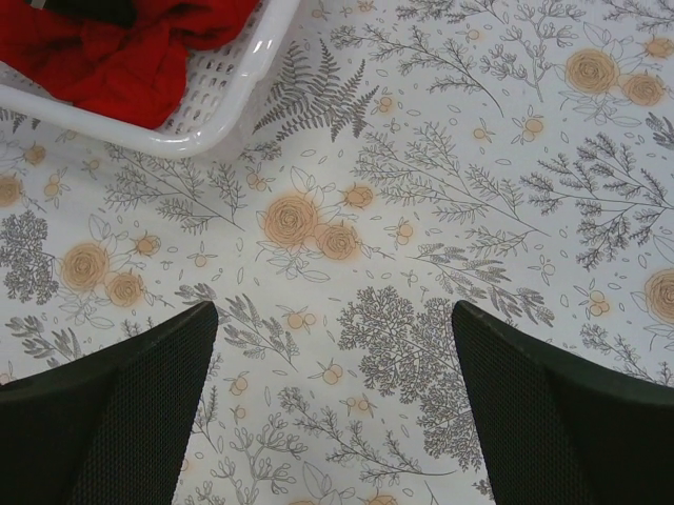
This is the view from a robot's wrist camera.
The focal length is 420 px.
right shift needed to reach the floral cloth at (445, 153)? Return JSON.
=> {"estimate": true}
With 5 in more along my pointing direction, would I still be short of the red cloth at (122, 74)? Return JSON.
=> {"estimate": true}
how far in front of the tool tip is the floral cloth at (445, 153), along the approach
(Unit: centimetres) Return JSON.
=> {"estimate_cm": 18.8}
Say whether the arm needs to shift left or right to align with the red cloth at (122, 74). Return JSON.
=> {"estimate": "left"}
